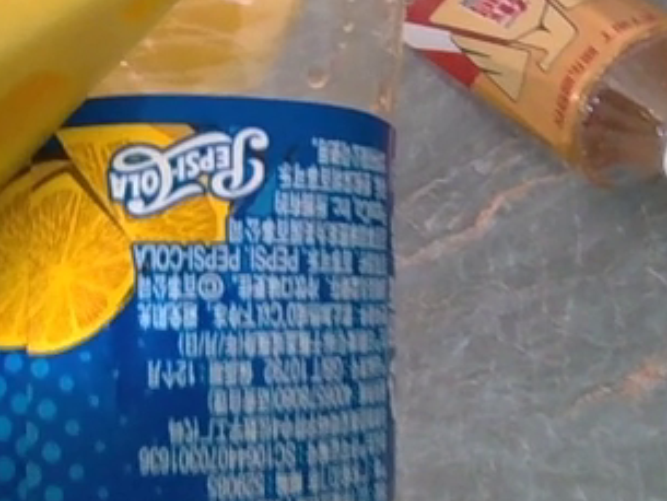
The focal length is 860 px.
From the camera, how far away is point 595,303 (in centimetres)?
34.5

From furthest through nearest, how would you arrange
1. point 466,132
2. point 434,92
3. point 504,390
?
point 434,92 → point 466,132 → point 504,390

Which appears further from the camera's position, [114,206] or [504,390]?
[504,390]

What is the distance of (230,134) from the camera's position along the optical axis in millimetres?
77

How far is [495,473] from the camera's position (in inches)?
13.38

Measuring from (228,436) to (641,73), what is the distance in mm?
274

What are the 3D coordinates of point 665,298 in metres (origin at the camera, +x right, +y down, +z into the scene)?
(0.123, 0.018, 0.328)

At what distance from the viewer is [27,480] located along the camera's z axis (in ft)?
0.232

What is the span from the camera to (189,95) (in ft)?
0.250

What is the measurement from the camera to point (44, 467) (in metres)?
0.071

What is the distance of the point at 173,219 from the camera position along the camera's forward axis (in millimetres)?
75

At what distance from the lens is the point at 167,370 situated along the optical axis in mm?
73

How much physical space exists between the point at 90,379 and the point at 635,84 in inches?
10.98

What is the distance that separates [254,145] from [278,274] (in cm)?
1.2

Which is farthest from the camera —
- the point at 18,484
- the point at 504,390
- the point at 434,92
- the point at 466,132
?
the point at 434,92

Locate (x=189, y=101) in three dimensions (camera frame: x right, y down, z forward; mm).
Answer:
(-13, -13, 76)

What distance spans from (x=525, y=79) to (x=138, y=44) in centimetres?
28.2

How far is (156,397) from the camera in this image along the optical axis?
72 mm

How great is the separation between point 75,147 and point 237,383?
0.083 feet

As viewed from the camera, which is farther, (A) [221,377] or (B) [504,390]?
(B) [504,390]

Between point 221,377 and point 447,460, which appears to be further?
point 447,460

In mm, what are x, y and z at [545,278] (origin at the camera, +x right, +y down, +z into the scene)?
(88, 12, 365)
